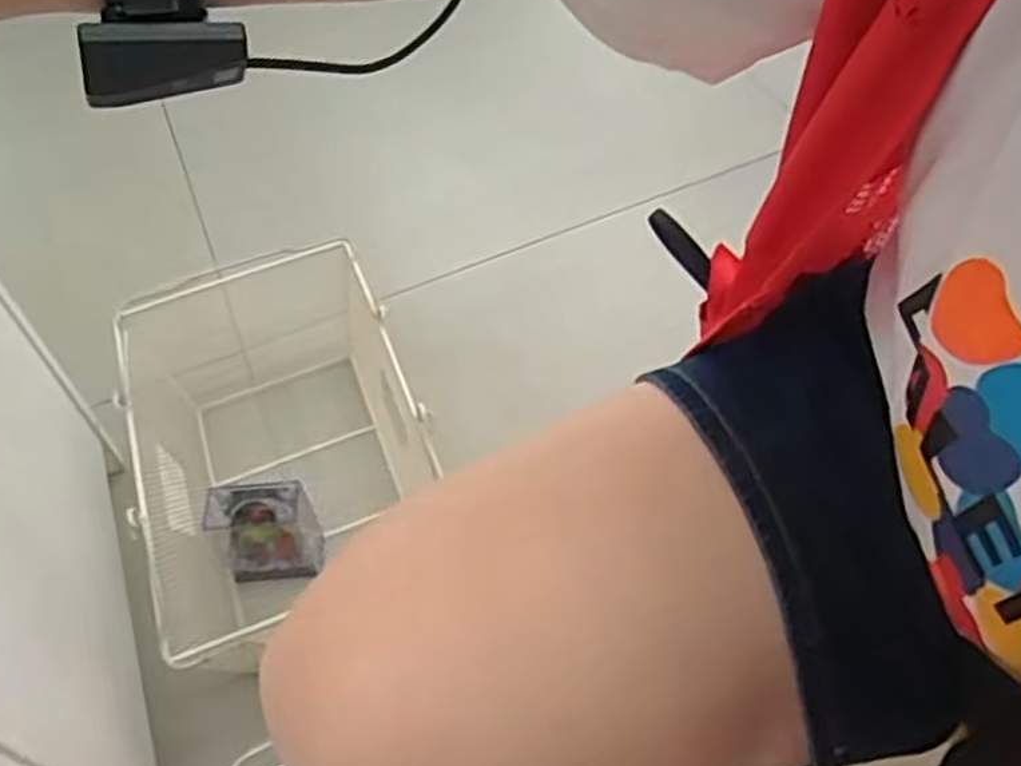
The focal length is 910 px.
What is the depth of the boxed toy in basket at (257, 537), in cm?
81.6
